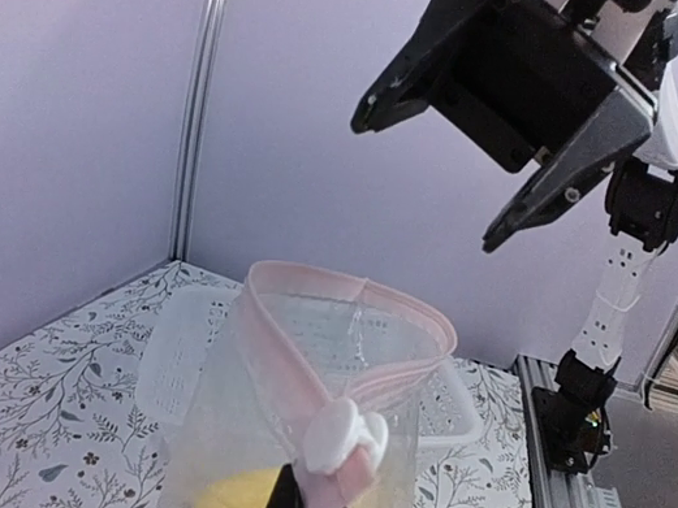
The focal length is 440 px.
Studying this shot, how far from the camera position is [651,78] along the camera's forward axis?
0.226 metres

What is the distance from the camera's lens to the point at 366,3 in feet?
2.262

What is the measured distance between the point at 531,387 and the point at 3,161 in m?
0.867

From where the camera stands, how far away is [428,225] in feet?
2.561

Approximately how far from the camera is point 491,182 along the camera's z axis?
0.731 m

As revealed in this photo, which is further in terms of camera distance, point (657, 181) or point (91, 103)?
point (91, 103)

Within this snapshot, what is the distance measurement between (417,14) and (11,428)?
835mm

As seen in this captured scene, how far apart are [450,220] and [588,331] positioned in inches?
12.99

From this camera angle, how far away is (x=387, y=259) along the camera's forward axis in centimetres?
81.6

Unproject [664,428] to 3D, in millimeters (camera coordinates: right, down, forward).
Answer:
(617, 321, 638)

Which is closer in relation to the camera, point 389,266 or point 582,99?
point 582,99

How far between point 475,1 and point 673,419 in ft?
3.013

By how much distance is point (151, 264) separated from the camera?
0.832 m

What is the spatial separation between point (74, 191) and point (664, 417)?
1.114 m

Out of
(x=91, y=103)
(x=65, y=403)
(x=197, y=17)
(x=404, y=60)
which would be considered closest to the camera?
(x=404, y=60)

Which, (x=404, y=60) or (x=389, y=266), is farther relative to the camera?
(x=389, y=266)

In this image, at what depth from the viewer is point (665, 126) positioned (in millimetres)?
314

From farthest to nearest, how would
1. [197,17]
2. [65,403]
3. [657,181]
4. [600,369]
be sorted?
[197,17], [600,369], [65,403], [657,181]

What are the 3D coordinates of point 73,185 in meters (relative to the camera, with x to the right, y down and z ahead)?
(-0.386, -0.102, 0.562)

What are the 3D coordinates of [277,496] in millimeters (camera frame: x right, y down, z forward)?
(-11, 46, 75)

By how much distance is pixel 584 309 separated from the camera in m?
0.754

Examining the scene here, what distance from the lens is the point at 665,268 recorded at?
2.267 ft

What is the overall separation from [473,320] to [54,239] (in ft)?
2.394
